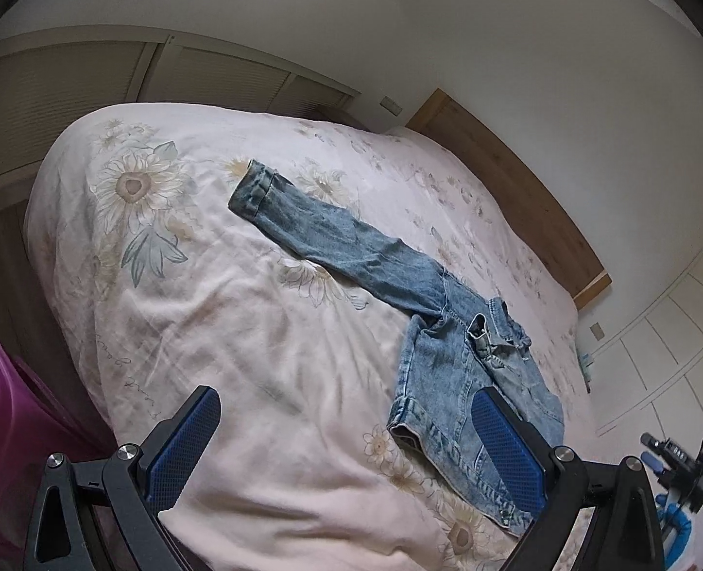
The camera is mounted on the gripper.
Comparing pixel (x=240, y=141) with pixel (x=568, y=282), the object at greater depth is pixel (x=568, y=282).
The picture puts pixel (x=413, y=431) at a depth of 0.271 m.
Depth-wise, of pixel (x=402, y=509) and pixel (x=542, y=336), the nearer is pixel (x=402, y=509).
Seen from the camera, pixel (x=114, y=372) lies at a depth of 0.199 m.
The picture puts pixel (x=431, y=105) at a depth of 1.636 m.
